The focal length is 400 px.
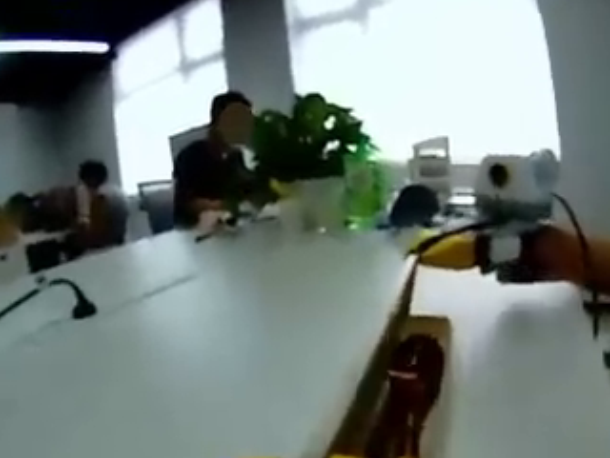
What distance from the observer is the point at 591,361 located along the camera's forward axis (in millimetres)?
237

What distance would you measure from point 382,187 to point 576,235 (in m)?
0.633

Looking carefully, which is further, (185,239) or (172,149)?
(172,149)

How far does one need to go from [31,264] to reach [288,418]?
3232 mm

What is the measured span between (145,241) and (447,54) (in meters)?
2.144

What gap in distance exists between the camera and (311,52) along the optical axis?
2.810 meters

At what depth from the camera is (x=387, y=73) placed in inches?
100.29

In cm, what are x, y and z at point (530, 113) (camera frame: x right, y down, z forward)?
(137.0, -75.3, 210.7)

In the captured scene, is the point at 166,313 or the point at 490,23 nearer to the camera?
the point at 166,313

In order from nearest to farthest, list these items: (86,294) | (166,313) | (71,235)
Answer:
(166,313), (86,294), (71,235)

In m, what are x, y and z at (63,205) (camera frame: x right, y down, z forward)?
(-1.959, -0.255, 2.839)

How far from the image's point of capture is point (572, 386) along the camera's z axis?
0.699ft

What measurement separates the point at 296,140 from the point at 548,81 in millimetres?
1911

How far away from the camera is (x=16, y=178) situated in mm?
4044

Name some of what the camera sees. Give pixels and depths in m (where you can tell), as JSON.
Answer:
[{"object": "potted plant", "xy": [315, 145], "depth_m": 1.039}, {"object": "white table", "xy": [67, 422], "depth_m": 0.234}, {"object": "long wooden cutlery case", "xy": [365, 399]}]

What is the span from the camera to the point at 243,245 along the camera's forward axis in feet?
2.965

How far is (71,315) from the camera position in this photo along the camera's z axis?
1.649ft

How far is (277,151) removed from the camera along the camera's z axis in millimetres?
1047
